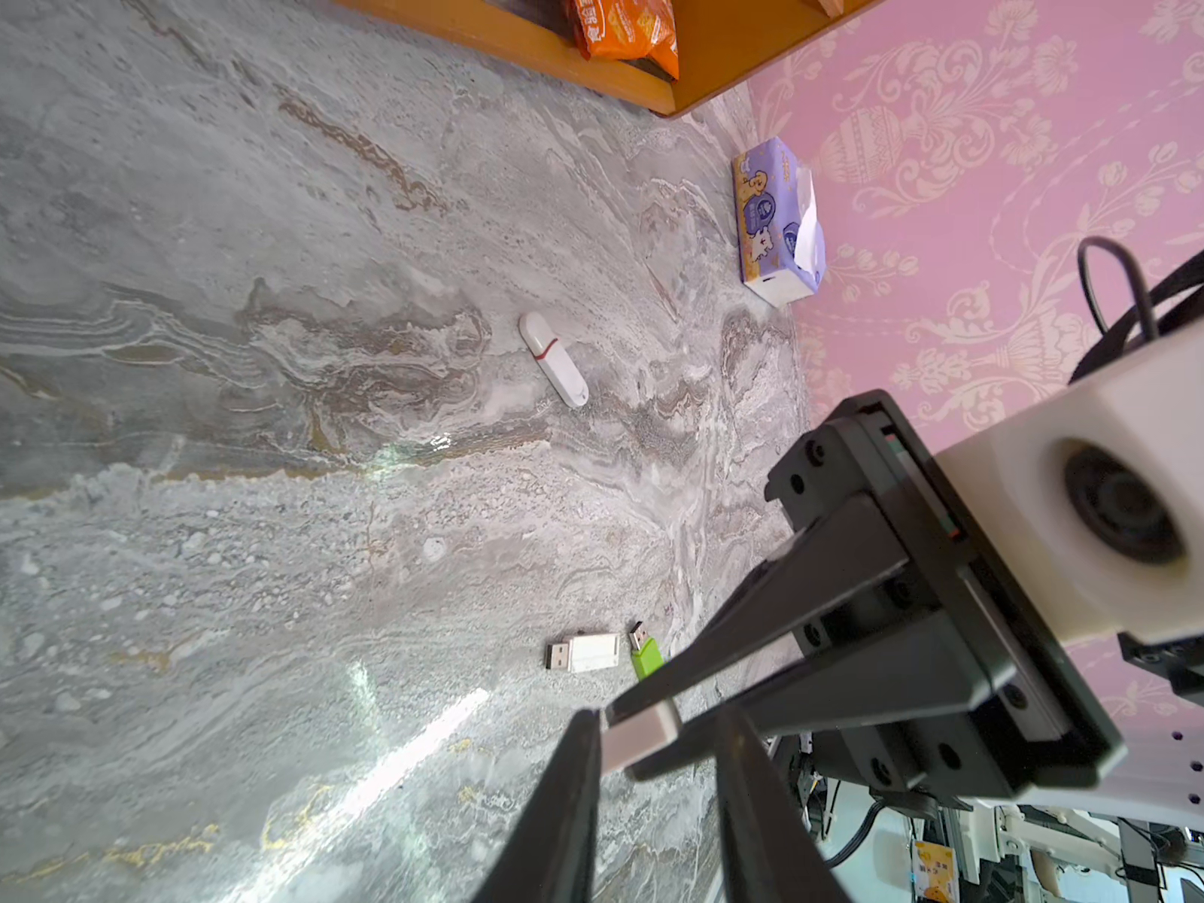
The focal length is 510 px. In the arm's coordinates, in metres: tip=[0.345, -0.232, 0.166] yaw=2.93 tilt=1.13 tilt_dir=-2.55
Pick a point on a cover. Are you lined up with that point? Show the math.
Cover: at (640, 731)
Going straight down, the gripper lands at: (304, 658)
Gap right in the image ≈ 0.011 m
Gap up in the image ≈ -0.005 m
Image right, in the arm's axes = (cos(yaw), sin(yaw)) = (cos(2.93), sin(2.93)) = (-0.978, 0.210)
Image up, in the arm's axes = (-sin(yaw), cos(yaw)) = (-0.210, -0.978)
Move = gap right · image right + gap up · image up = 0.011 · (-0.978, 0.210) + (-0.005) · (-0.210, -0.978) = (-0.010, 0.007) m
New position = tip + move = (0.345, -0.232) + (-0.010, 0.007) = (0.335, -0.225) m
Distance to move = √((-0.010)² + 0.007²) = 0.012 m
Lined up (within 0.02 m)? 0.012 < 0.02, so yes
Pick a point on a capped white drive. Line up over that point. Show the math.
Capped white drive: at (554, 359)
Going straight down, the gripper lands at: (304, 658)
Gap right in the image ≈ 0.103 m
Gap up in the image ≈ 0.138 m
Image right, in the arm's axes = (cos(yaw), sin(yaw)) = (cos(2.93), sin(2.93)) = (-0.978, 0.210)
Image up, in the arm's axes = (-sin(yaw), cos(yaw)) = (-0.210, -0.978)
Move = gap right · image right + gap up · image up = 0.103 · (-0.978, 0.210) + 0.138 · (-0.210, -0.978) = (-0.130, -0.113) m
New position = tip + move = (0.345, -0.232) + (-0.130, -0.113) = (0.215, -0.345) m
Distance to move = √((-0.130)² + (-0.113)²) = 0.172 m
Already lined up (within 0.02 m)? 0.172 ≥ 0.02, so no
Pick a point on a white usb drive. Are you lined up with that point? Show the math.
White usb drive: at (585, 652)
Going straight down, the gripper lands at: (304, 658)
Gap right in the image ≈ 0.139 m
Gap up in the image ≈ -0.013 m
Image right, in the arm's axes = (cos(yaw), sin(yaw)) = (cos(2.93), sin(2.93)) = (-0.978, 0.210)
Image up, in the arm's axes = (-sin(yaw), cos(yaw)) = (-0.210, -0.978)
Move = gap right · image right + gap up · image up = 0.139 · (-0.978, 0.210) + (-0.013) · (-0.210, -0.978) = (-0.133, 0.042) m
New position = tip + move = (0.345, -0.232) + (-0.133, 0.042) = (0.212, -0.190) m
Distance to move = √((-0.133)² + 0.042²) = 0.139 m
Lined up (within 0.02 m)? 0.139 ≥ 0.02, so no
